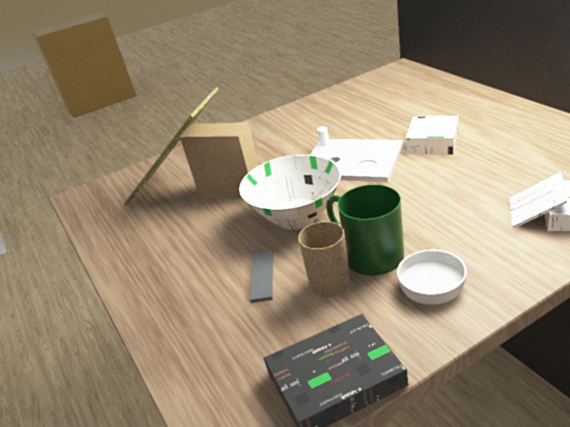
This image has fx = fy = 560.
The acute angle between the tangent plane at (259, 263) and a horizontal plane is 0°.
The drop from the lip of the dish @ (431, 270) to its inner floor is 17 millimeters.
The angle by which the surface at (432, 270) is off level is 0°.
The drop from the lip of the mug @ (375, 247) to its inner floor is 86 millimeters.
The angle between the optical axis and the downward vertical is 57°.
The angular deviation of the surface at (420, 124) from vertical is 90°.
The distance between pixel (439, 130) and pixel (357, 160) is 152 millimeters.
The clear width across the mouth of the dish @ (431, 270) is 82 millimeters.
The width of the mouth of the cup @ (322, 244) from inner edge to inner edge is 55 millimeters.
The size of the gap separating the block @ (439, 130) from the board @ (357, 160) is 13 millimeters.
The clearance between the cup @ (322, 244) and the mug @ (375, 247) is 9 millimeters.
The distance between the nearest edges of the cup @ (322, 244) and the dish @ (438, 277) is 64 millimeters.
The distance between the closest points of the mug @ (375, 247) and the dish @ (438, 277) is 14 millimeters.
